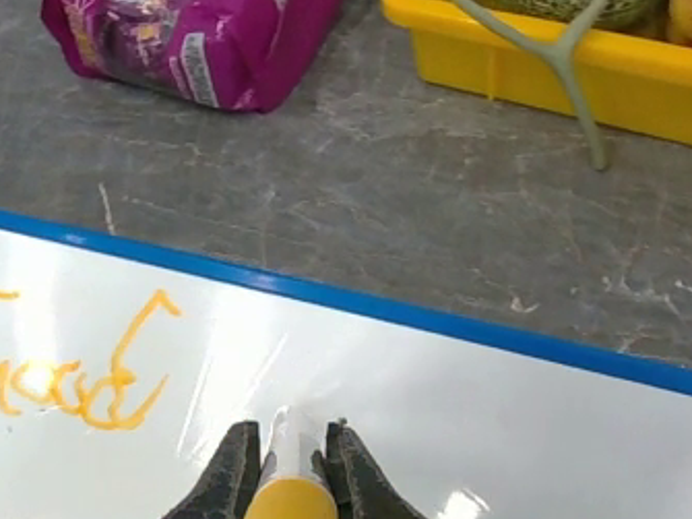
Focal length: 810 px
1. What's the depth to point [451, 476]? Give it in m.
0.214 m
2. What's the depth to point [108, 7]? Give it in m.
0.453 m
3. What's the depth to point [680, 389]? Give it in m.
0.200 m
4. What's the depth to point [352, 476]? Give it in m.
0.114 m
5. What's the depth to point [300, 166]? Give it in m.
0.443 m
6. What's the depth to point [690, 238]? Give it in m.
0.384 m
